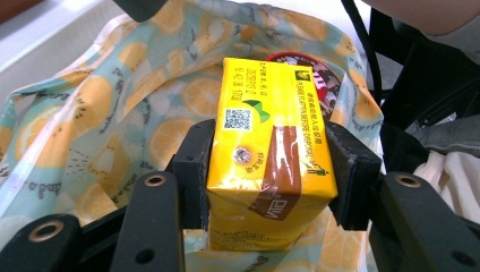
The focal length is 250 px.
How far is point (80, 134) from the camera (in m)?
0.11
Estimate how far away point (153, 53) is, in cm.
16.2
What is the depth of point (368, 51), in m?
0.34
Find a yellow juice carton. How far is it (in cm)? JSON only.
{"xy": [272, 186], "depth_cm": 7.5}
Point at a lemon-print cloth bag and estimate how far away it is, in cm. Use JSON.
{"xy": [95, 124], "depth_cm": 11.7}
